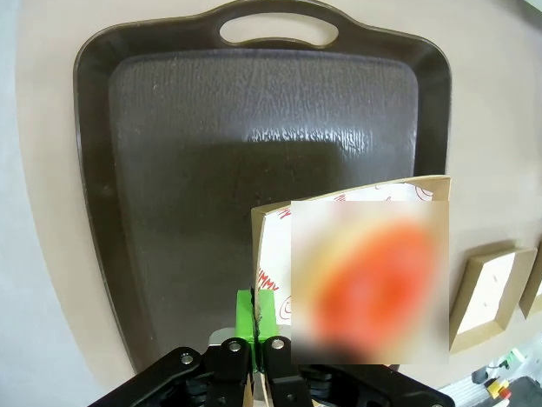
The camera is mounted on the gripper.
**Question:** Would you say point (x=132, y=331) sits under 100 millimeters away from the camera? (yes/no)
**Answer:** No.

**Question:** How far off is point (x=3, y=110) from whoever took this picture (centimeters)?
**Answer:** Roughly 18.3 centimeters.

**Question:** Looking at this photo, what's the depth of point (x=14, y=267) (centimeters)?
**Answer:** Depth: 22.4 centimeters.

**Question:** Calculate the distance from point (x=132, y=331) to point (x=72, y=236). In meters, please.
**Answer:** 0.101 meters or so.

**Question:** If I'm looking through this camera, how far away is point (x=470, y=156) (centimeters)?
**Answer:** Approximately 28.0 centimeters.

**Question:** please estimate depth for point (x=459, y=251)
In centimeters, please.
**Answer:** Approximately 31.6 centimeters.

